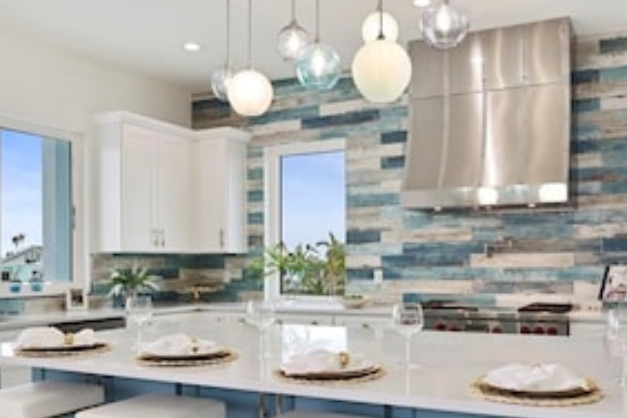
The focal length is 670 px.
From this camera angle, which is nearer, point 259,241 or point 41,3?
point 41,3

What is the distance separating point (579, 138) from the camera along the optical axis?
4.56 m

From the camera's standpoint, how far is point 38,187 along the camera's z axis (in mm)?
5202

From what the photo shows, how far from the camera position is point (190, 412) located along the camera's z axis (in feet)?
7.60

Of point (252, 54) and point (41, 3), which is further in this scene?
point (252, 54)

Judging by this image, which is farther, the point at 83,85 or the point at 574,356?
the point at 83,85

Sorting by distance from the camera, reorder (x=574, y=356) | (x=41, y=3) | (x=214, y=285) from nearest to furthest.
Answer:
(x=574, y=356) → (x=41, y=3) → (x=214, y=285)

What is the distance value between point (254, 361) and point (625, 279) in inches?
117

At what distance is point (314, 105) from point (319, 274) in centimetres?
142

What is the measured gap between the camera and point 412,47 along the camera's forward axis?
4898mm

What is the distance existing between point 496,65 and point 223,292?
10.4 feet

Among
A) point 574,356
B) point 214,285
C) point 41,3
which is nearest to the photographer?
point 574,356

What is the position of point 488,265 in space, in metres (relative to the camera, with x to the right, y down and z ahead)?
(1.29, 0.42, 4.81)

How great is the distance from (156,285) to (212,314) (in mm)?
556

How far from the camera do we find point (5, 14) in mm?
4591

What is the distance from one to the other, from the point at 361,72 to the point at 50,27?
9.70 feet

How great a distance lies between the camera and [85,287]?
209 inches

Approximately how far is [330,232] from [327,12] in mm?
1911

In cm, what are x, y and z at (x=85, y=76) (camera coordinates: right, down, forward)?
(-170, -97, 545)

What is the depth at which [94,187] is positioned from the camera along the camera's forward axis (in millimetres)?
5424

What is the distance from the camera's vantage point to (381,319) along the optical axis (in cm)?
468

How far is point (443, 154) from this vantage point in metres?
4.64

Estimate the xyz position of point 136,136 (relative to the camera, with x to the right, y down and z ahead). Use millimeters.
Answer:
(-1343, -532, 5464)
